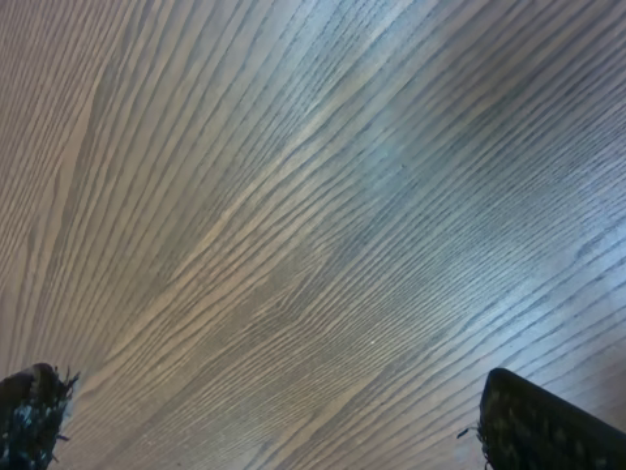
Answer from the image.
the point at (x=33, y=148) camera depth - 310 mm
the point at (x=419, y=114) camera depth - 240 mm
the point at (x=501, y=137) camera depth - 236 mm
the point at (x=476, y=246) camera depth - 265 mm
the point at (x=133, y=94) camera depth - 272 mm
the point at (x=433, y=332) camera depth - 298 mm
the point at (x=344, y=244) depth - 285 mm
the point at (x=419, y=114) distance from the point at (x=476, y=246) - 88 mm
